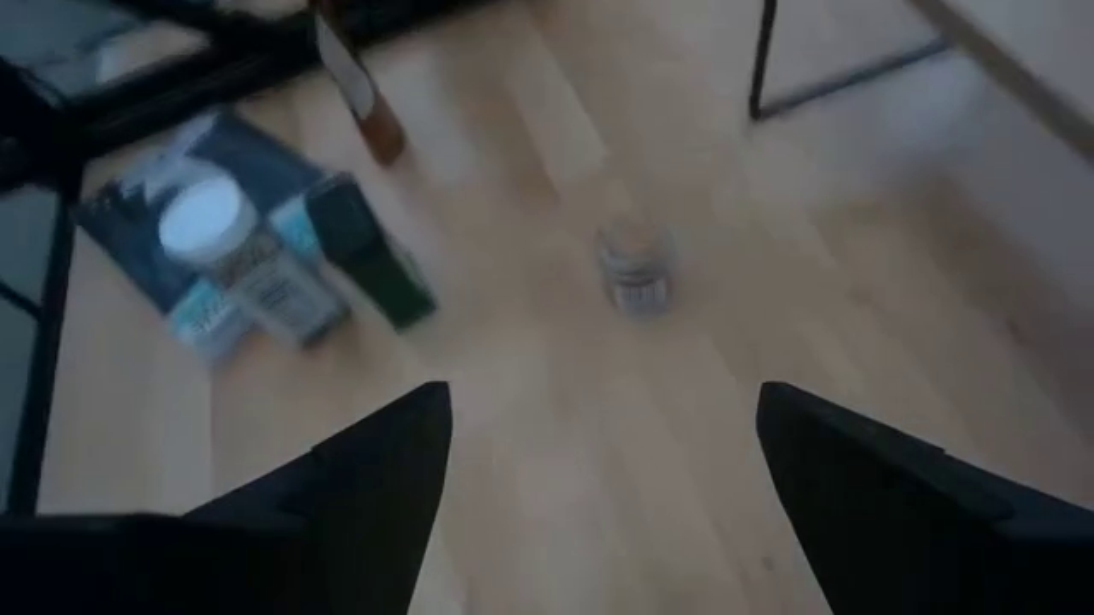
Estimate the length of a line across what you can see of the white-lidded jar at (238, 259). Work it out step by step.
Actual size ~ 11.0 cm
Edges: (180, 194), (309, 340)
Size in pixels = sqrt((309 - 180)**2 + (340 - 194)**2) = 195 px
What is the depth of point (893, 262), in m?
0.31
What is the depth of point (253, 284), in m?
0.30
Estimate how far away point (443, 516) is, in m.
0.29
